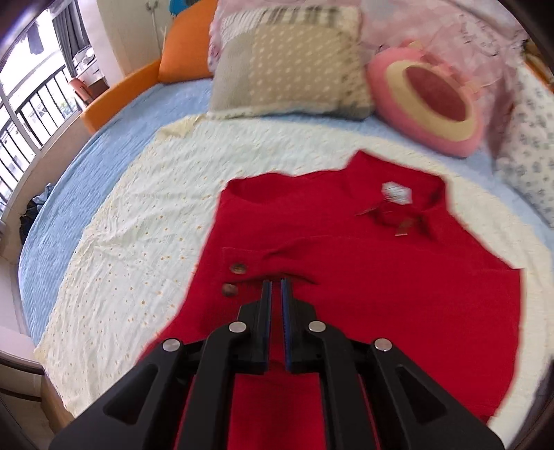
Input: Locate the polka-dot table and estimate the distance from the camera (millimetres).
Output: No polka-dot table in view, so I can't say.
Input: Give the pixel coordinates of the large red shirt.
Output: column 381, row 295
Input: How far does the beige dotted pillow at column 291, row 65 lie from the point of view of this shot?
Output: 342 millimeters.
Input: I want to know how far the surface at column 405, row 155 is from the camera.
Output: 335 millimeters.
